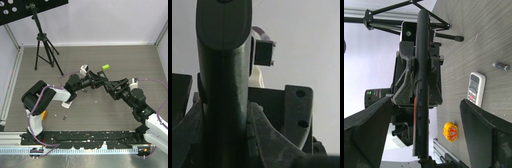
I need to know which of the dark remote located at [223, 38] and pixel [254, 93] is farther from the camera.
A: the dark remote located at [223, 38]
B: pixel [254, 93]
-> B
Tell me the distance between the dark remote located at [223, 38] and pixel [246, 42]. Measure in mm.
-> 6 mm.
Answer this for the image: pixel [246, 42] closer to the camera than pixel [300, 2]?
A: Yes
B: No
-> A
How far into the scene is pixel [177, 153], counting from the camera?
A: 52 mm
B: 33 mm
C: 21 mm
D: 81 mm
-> D
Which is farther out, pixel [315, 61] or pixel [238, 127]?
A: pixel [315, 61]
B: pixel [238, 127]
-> A
